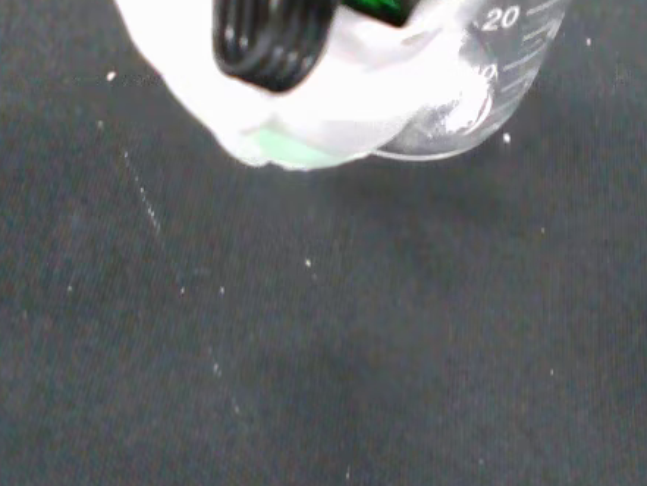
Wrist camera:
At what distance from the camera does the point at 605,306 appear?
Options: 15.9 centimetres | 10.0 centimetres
15.9 centimetres
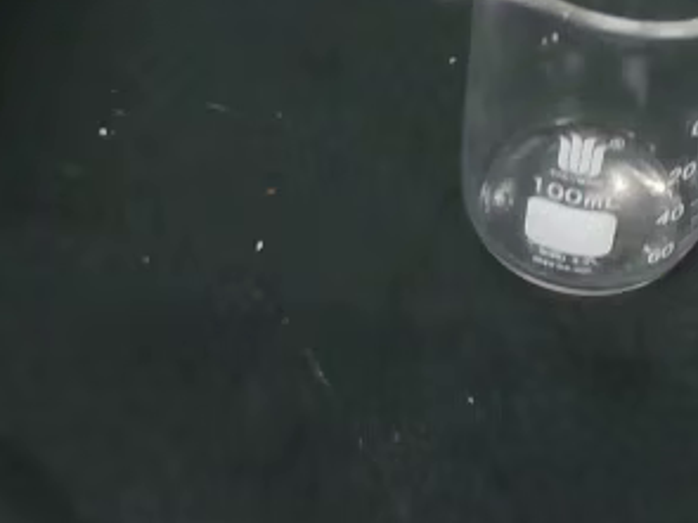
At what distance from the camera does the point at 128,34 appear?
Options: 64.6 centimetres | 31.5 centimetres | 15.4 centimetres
31.5 centimetres
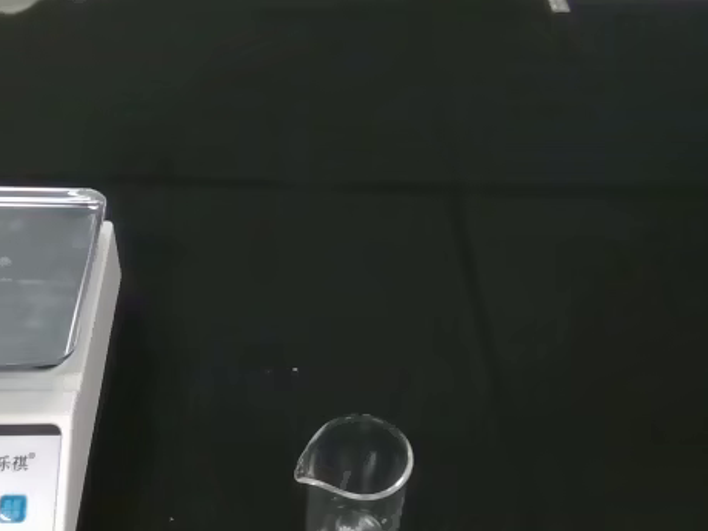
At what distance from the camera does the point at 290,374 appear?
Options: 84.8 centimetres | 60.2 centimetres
60.2 centimetres
